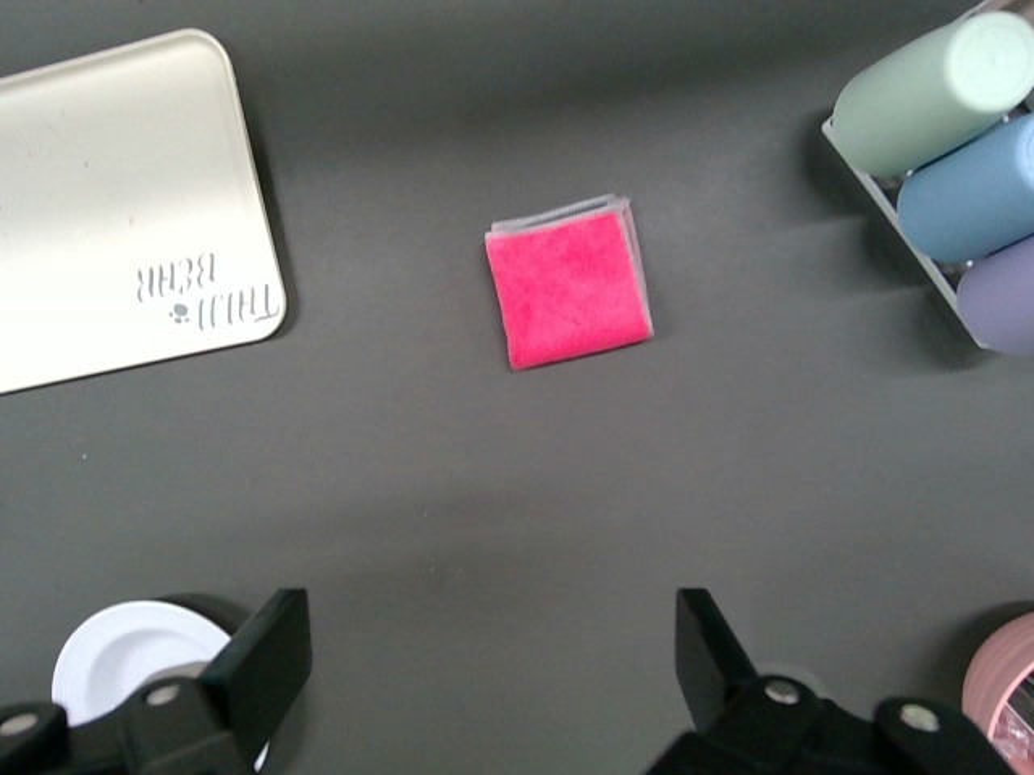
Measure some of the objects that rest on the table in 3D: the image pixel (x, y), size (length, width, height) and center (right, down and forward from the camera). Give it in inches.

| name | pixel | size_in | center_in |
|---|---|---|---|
| pink folded cloth | [569, 280] | [4.7, 4.7, 0.8] | [1.7, -3.4, 20.3] |

